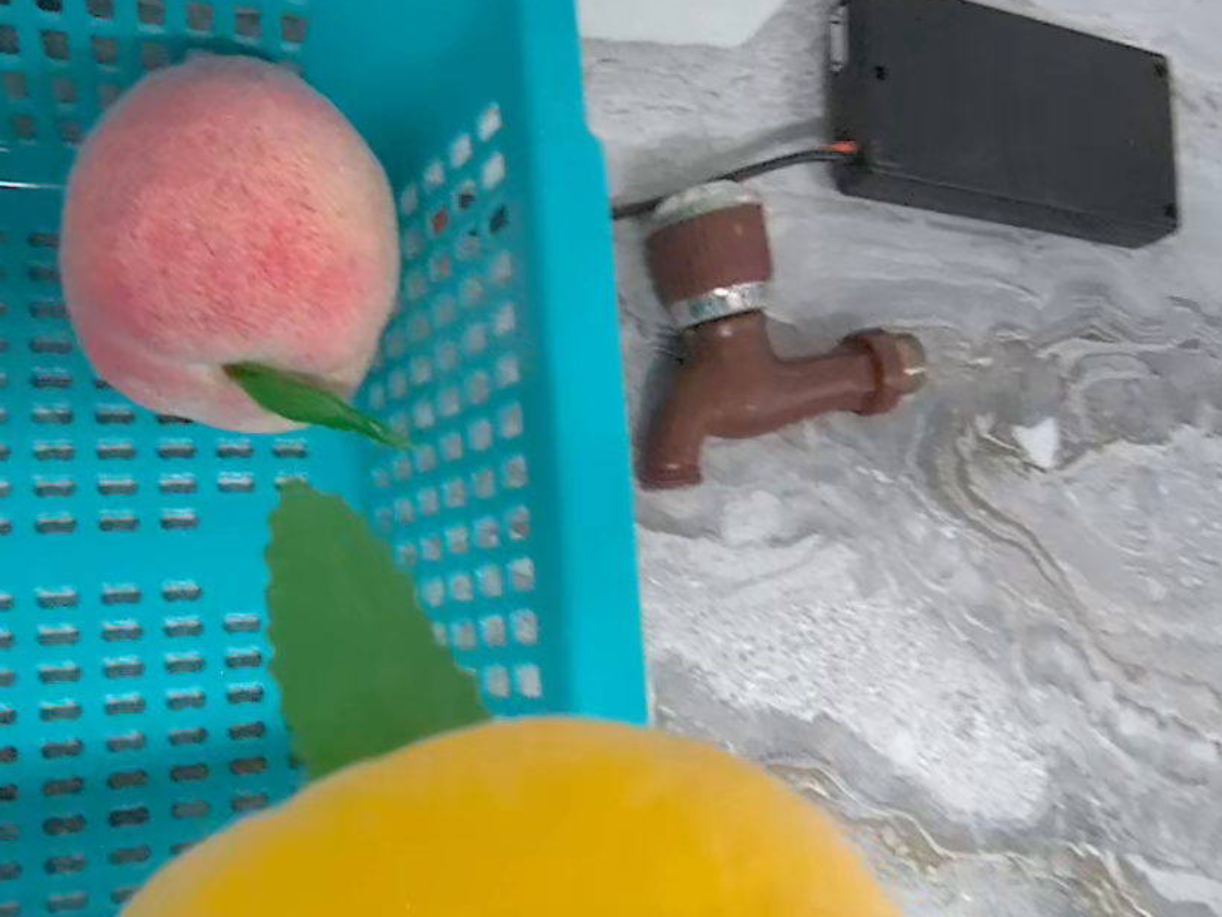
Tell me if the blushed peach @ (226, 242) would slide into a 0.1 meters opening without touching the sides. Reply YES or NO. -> YES
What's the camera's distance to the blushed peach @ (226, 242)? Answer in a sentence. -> The estimated depth of the blushed peach @ (226, 242) from the camera is 0.201 meters.
